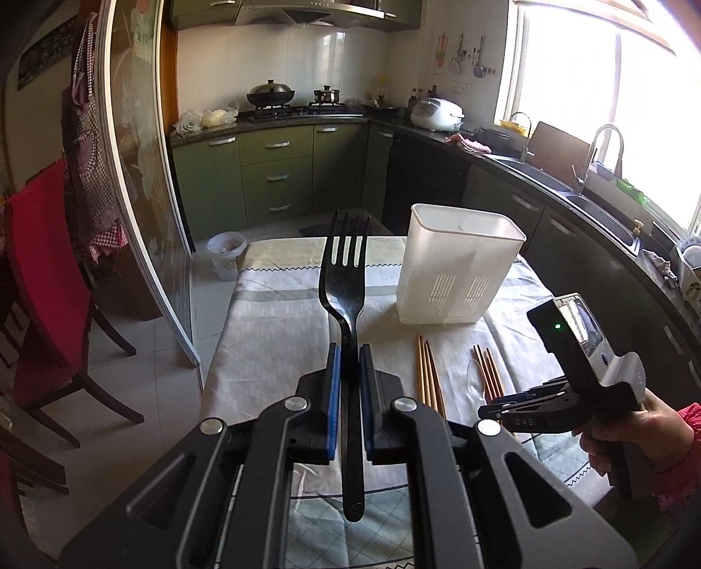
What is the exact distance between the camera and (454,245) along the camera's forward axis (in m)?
0.274

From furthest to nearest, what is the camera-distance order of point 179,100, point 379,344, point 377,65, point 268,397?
1. point 377,65
2. point 179,100
3. point 379,344
4. point 268,397

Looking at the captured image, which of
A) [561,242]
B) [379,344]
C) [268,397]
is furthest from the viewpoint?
[561,242]

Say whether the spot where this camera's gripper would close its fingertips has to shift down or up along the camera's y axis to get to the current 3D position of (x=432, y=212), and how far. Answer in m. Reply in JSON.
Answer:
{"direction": "up", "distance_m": 0.125}

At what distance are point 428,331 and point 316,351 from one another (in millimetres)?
157

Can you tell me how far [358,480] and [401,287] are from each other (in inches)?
11.38

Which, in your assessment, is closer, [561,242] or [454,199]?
[561,242]

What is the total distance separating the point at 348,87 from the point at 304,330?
2.233 m

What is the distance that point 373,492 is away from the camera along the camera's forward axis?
0.206m

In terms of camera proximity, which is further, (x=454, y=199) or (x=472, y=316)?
(x=454, y=199)

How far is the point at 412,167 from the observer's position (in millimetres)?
1357

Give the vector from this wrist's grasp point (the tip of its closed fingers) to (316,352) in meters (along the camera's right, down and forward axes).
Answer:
(-0.040, 0.047, 0.197)

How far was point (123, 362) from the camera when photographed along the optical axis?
962mm

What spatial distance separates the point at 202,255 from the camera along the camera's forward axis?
158.7 cm

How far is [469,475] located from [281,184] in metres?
1.774

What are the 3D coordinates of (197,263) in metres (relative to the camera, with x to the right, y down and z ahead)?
(-0.955, -0.148, 1.522)

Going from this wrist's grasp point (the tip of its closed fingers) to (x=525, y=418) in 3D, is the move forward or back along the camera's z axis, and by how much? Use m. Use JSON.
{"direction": "forward", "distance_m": 0.028}

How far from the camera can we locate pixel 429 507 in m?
0.042

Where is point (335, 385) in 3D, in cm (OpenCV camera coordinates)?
(-0.4, 3.5, 9.0)

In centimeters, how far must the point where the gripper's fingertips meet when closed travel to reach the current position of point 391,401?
4.9

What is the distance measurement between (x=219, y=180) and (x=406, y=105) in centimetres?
149.9

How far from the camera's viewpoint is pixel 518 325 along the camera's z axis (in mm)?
376

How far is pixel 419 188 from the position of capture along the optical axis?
1373 millimetres

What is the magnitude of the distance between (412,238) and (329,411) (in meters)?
0.255

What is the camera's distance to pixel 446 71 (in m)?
1.375

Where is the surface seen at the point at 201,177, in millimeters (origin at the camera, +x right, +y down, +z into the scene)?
(-864, -642, 1326)

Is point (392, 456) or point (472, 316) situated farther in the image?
point (472, 316)
